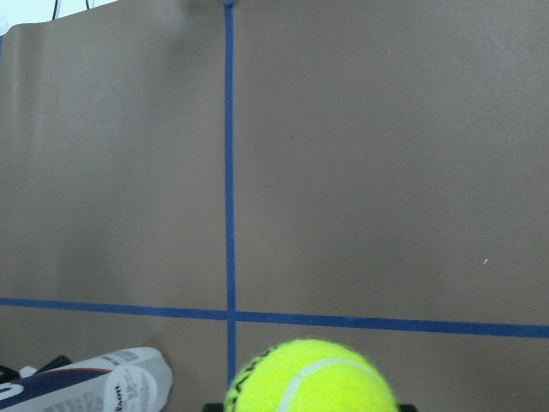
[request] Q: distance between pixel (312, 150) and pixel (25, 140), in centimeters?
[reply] 42.4cm
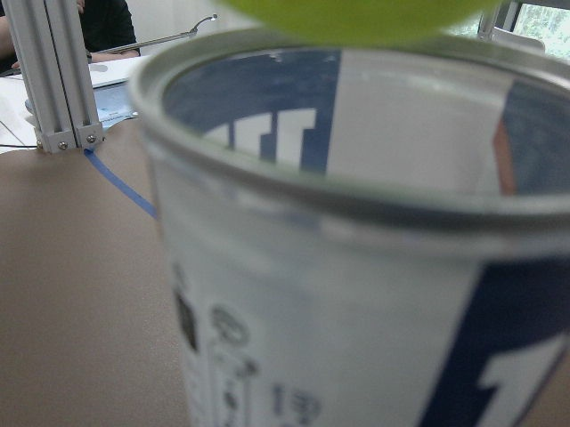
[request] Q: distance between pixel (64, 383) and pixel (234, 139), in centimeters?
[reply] 18.5cm
